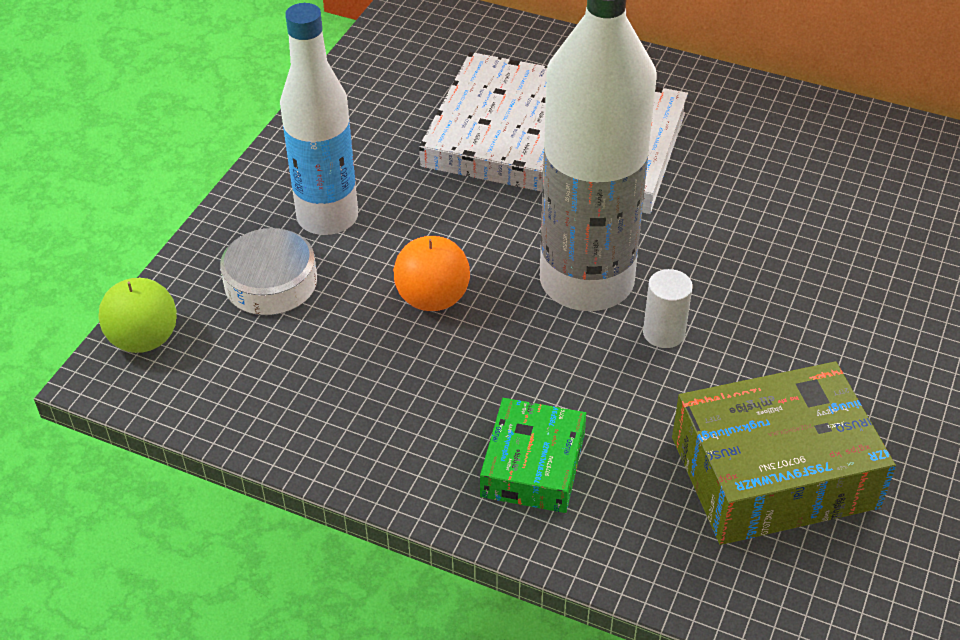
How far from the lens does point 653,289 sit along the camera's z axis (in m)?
1.177

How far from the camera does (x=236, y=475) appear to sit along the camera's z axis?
112.8 centimetres

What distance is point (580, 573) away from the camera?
1059 millimetres

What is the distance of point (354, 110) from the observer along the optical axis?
56.80 inches

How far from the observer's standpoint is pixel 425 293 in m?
1.207

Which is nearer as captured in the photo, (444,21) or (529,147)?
(529,147)

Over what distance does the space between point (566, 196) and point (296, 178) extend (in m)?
0.272

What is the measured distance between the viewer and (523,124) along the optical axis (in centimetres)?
138.4

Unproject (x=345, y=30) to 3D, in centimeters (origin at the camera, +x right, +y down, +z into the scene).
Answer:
(-25.1, -53.9, 256.8)

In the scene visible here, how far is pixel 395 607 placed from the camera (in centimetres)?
173.6

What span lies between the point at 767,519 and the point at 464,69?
61.3 cm

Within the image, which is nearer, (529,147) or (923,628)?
(923,628)

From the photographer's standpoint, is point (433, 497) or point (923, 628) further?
point (433, 497)

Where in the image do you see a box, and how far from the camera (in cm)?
(781, 452), 106.4 cm

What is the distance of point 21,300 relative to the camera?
2.103 m

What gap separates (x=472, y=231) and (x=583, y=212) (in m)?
0.185

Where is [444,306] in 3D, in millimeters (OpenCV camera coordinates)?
(-32, -12, 1224)

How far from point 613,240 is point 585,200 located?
55 mm
